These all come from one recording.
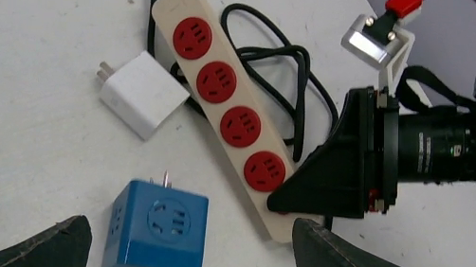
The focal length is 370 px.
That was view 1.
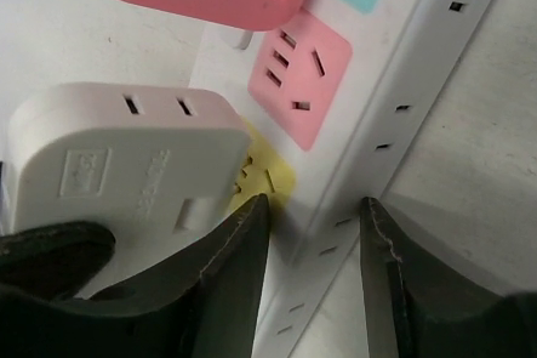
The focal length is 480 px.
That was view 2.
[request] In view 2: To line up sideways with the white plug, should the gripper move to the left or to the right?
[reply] left
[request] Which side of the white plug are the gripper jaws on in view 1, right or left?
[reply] right
